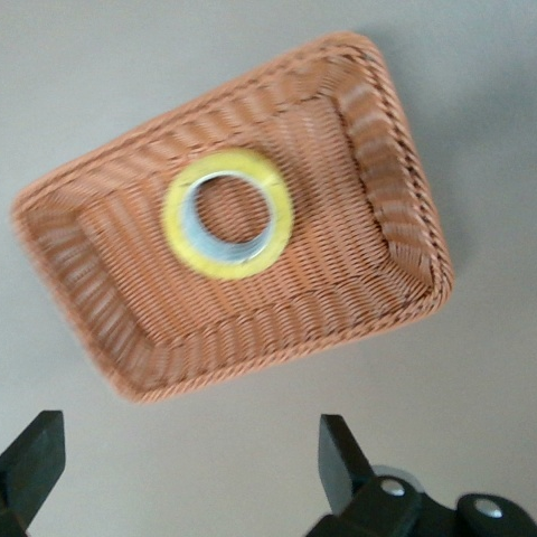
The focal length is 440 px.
side-to-side offset of the brown basket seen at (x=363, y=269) from fingertips
(a) right: 5.9 in
(b) left: 5.9 in
-> (a) right: 5.9 in
What left/right and up/down correction puts the tape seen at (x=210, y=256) dead ahead of the jaws?
(a) right: 0.0 in, up: 2.2 in
(b) right: 0.0 in, down: 2.2 in
-> (a) right: 0.0 in, up: 2.2 in
how far ahead along the gripper direction is the tape
(a) 9.5 in
(b) 5.2 in
(c) 17.5 in
(d) 32.3 in
-> (a) 9.5 in
wrist cam says up or down from the gripper's centerline for the brown basket?
(a) up
(b) down
-> (a) up
4.4 in forward along the gripper axis — would that still leave it short of the brown basket?
(a) Yes
(b) No
-> (a) Yes
